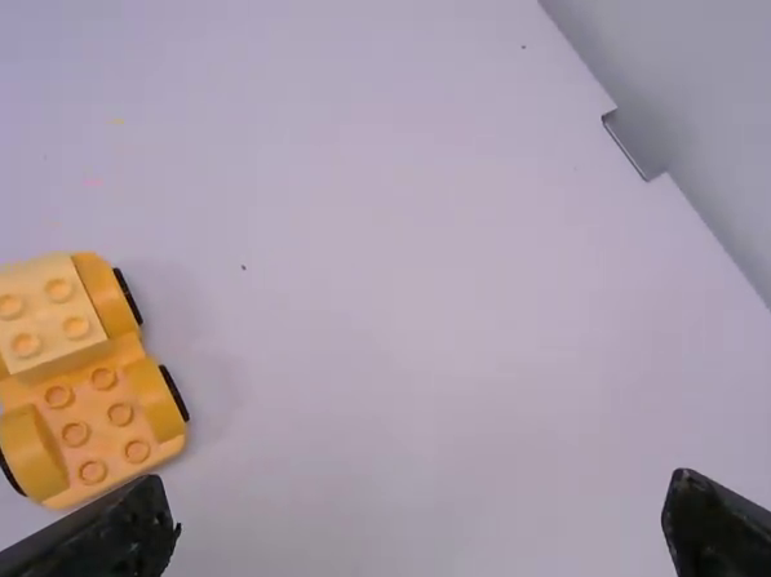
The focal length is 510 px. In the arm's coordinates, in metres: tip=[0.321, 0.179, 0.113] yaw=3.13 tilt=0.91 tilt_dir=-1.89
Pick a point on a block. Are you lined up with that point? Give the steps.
Block: pixel (49, 322)
Going straight down, the gripper lands at: (297, 516)
Offset right in the image ≈ -0.102 m
Offset up in the image ≈ 0.065 m
Image right, in the arm's axes = (cos(yaw), sin(yaw)) = (cos(3.13), sin(3.13)) = (-1.000, 0.012)
Image up, in the arm's axes = (-sin(yaw), cos(yaw)) = (-0.012, -1.000)
Move = offset right × image right + offset up × image up = -0.102 × (-1.000, 0.012) + 0.065 × (-0.012, -1.000) = (0.101, -0.066) m
Target = tip + move = (0.321, 0.179) + (0.101, -0.066) = (0.422, 0.113) m
Length of the move = √(0.101² + (-0.066)²) = 0.121 m
Lined up (within 0.02 m)? 0.121 ≥ 0.02, so no
